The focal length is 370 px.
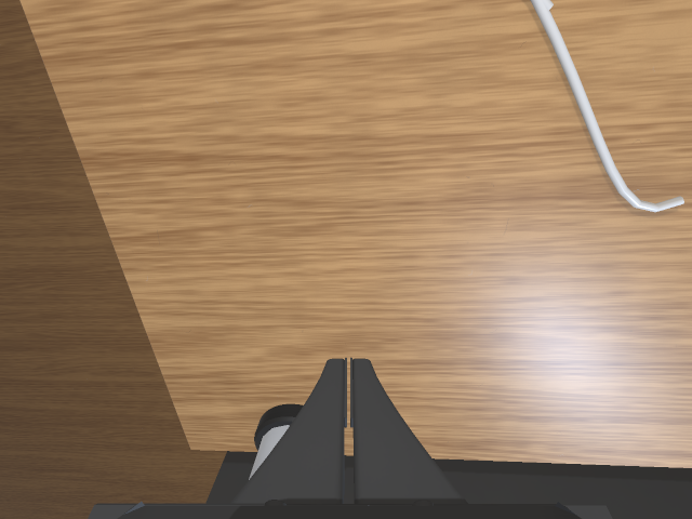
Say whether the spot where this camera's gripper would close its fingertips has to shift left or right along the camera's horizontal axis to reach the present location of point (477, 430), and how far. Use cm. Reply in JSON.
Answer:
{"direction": "right", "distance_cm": 14.0}

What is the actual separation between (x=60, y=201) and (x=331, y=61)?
1.301m

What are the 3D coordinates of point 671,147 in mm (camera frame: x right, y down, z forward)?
(227, -78, 258)

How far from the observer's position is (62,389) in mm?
1588

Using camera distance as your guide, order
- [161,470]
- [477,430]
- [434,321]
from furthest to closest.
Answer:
[161,470]
[477,430]
[434,321]

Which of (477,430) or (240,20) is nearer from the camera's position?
(240,20)

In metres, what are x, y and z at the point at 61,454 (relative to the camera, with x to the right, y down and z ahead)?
(-1.387, 0.950, 1.800)

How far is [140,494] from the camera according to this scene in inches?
74.55

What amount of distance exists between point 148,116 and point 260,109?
8.7cm

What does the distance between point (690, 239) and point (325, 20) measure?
1.035ft

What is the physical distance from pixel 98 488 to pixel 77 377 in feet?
2.566

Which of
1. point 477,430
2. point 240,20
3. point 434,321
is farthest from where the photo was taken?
point 477,430

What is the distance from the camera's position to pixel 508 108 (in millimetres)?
256

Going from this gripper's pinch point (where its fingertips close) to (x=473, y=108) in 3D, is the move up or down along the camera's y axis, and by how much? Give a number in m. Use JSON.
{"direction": "up", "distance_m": 0.145}

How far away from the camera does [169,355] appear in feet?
1.274

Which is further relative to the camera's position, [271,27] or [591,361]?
[591,361]

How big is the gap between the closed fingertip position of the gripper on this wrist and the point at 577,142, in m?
0.237

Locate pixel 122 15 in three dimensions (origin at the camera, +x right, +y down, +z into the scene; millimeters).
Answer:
(-152, -166, 252)

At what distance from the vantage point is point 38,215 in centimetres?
121.5

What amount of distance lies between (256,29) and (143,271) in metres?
0.231

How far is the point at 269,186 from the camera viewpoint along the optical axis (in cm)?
29.6

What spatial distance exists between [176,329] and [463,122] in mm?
323

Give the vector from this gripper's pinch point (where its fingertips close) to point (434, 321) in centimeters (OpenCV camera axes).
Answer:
(8.0, 1.8, 19.8)

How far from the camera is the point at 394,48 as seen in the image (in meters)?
0.246

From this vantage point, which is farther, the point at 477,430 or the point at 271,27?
the point at 477,430

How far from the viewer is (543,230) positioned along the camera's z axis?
0.959 ft

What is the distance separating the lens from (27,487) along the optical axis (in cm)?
195.7
